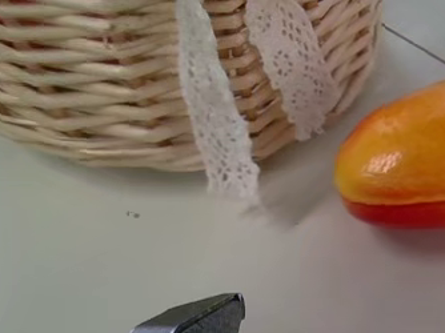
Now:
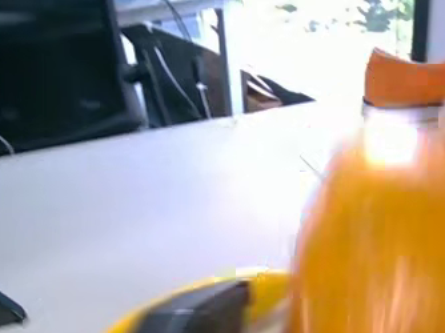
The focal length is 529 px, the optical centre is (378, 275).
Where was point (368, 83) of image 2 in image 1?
out of view
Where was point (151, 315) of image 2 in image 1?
on the gripper
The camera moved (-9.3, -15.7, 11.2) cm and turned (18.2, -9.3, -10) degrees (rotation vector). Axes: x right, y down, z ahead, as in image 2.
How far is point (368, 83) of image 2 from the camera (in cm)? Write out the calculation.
Match in image 1: out of view, so can't triangulate
Depth ≈ 57.8 cm
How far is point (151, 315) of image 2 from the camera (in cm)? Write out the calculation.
Match in image 1: it moves with the camera, so can't triangulate
Depth ≈ 7.6 cm
